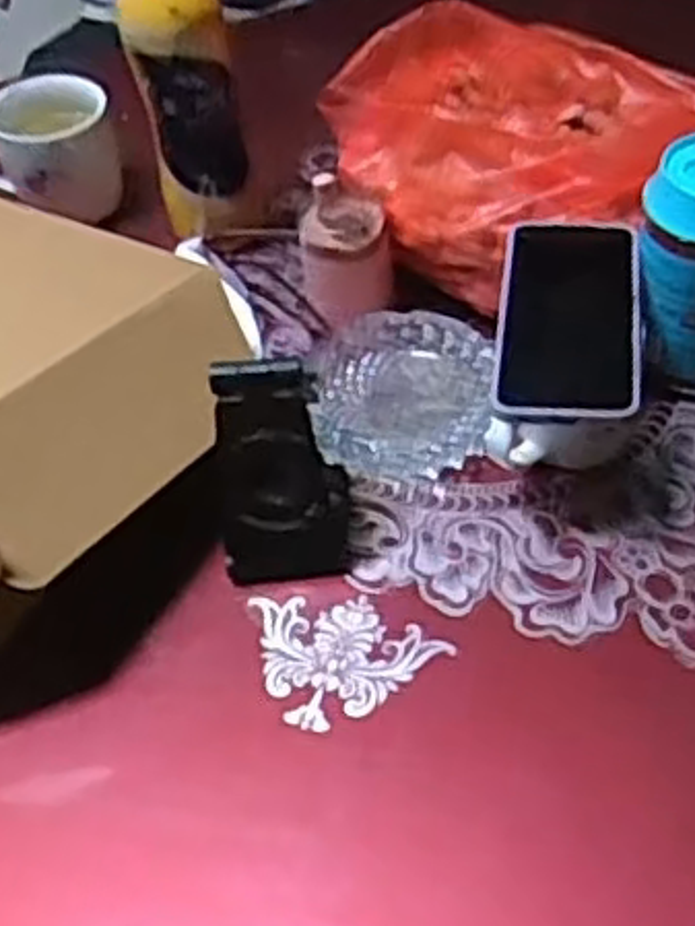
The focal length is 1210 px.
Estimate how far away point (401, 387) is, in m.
0.727
